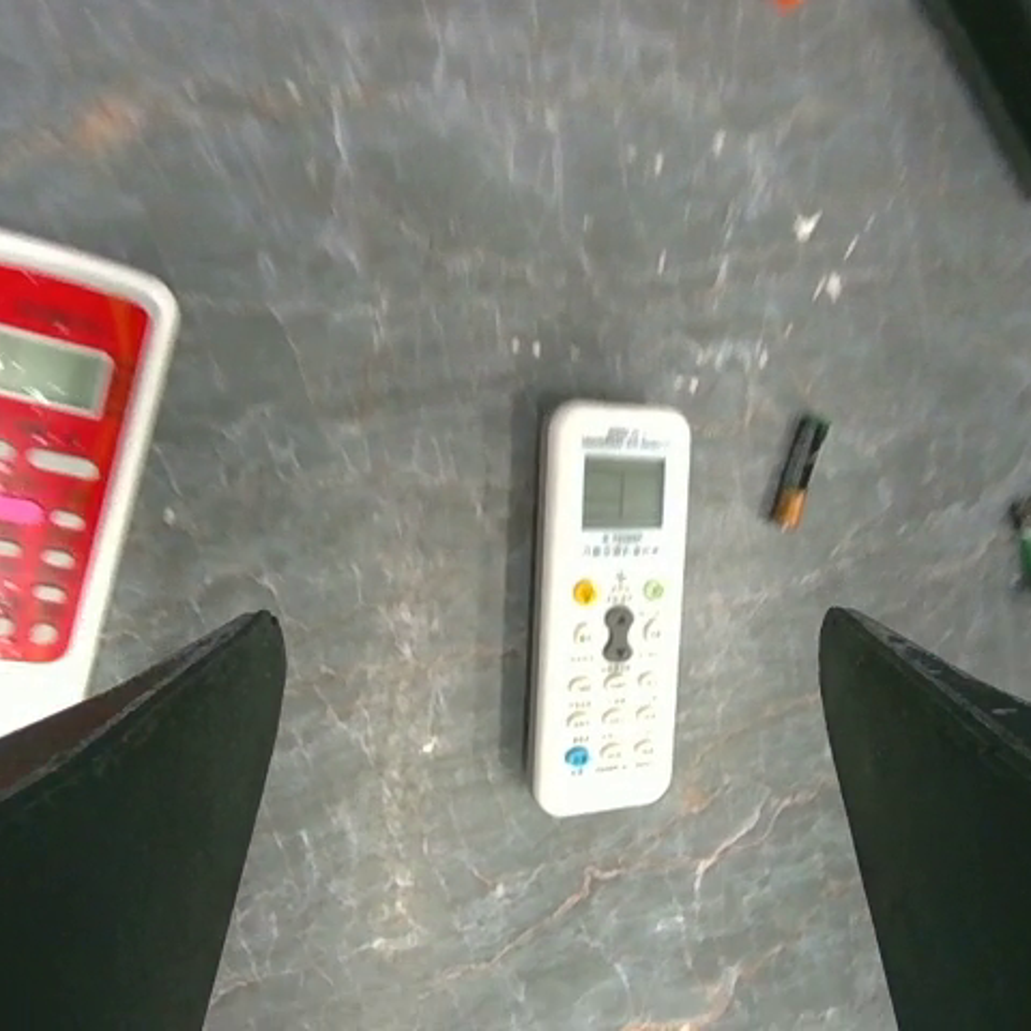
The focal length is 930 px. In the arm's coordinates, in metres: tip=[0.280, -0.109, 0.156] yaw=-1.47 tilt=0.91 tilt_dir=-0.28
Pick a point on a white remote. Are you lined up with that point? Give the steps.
White remote: at (617, 445)
Where the gripper would land, going straight down: (346, 556)
Gap right in the picture ≈ 0.079 m
Gap up in the picture ≈ 0.032 m
Picture right, in the arm's axes = (cos(yaw), sin(yaw)) = (cos(-1.47), sin(-1.47)) = (0.101, -0.995)
Picture up, in the arm's axes = (-sin(yaw), cos(yaw)) = (0.995, 0.101)
Move = gap right × picture right + gap up × picture up = 0.079 × (0.101, -0.995) + 0.032 × (0.995, 0.101) = (0.040, -0.075) m
New position = tip + move = (0.280, -0.109) + (0.040, -0.075) = (0.320, -0.184) m
Distance to move = √(0.040² + (-0.075)²) = 0.085 m
Lined up (within 0.02 m)? 0.085 ≥ 0.02, so no
